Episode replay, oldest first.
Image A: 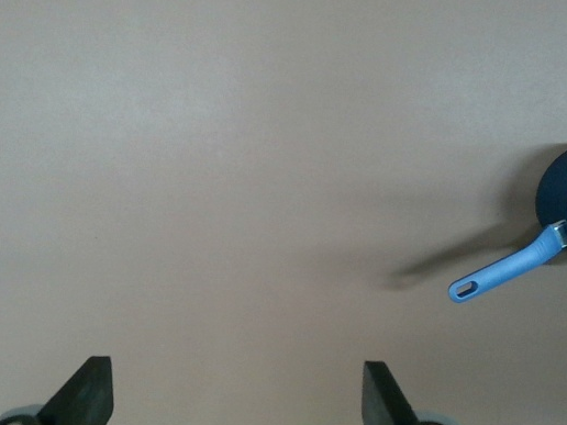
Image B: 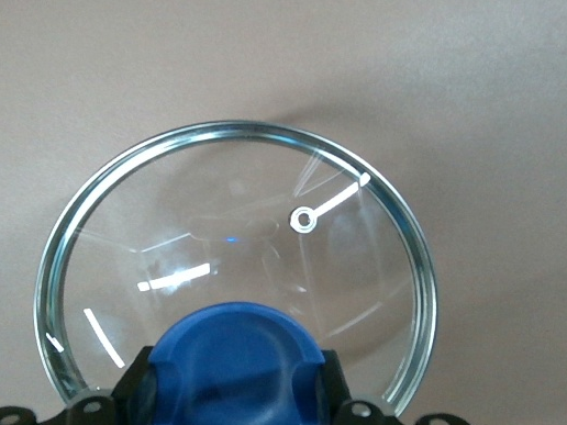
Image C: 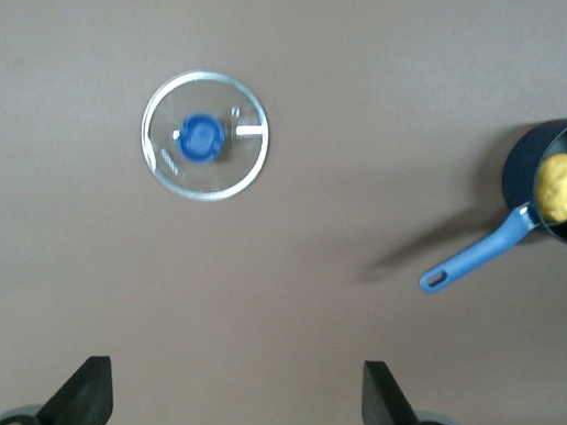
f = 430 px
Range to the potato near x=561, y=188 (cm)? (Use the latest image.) 57.3 centimeters.
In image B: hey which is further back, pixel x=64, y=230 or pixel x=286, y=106 Pixel x=286, y=106.
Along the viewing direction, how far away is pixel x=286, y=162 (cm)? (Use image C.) 60.0 centimeters.
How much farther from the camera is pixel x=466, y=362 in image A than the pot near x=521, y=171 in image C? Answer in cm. 9.3 centimeters.
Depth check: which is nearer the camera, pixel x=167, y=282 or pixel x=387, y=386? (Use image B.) Pixel x=387, y=386.
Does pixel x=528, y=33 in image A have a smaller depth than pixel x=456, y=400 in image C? Yep.
